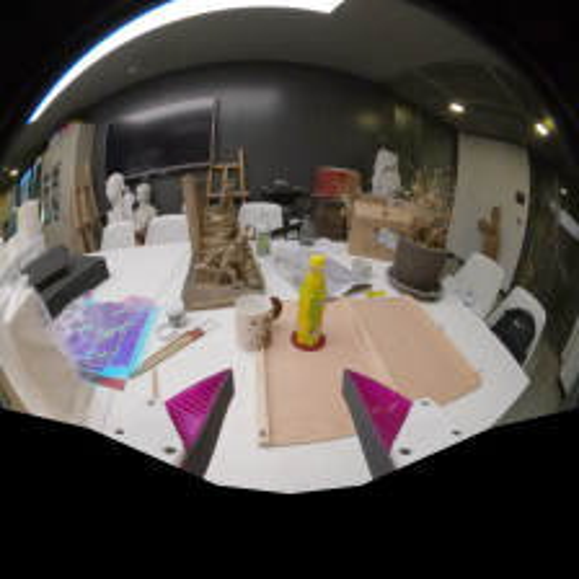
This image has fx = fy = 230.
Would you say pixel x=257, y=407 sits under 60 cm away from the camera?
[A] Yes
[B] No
A
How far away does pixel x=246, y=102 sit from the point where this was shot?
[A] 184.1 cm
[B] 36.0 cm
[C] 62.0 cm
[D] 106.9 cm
A
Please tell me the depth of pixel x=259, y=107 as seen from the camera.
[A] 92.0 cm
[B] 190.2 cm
B
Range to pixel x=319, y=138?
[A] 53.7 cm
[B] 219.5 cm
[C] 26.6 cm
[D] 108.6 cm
B
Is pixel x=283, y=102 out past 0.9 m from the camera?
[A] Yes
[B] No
A
